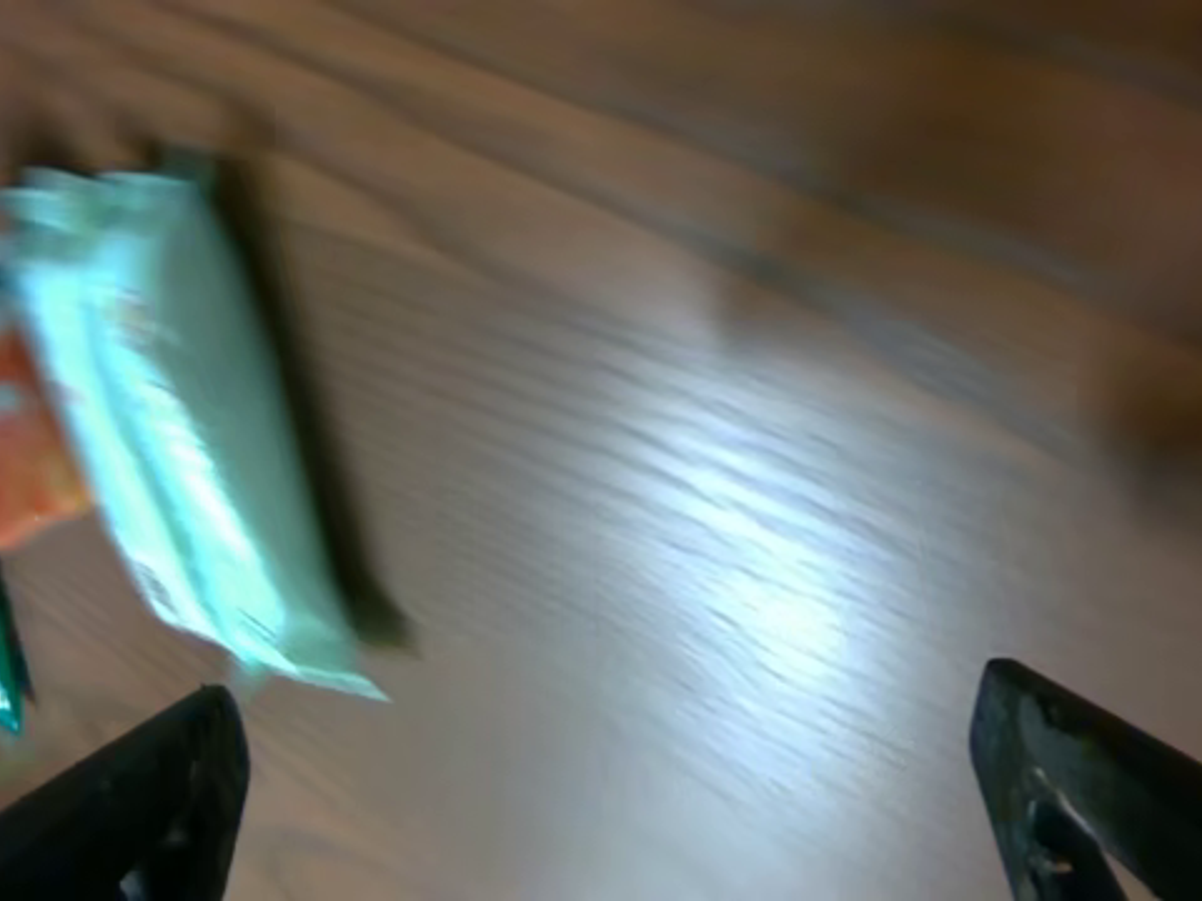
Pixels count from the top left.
[request] So how long's the packet near x=136, y=311?
(A) 39.6 centimetres (B) 11.5 centimetres (C) 21.3 centimetres (D) 6.2 centimetres
[reply] B
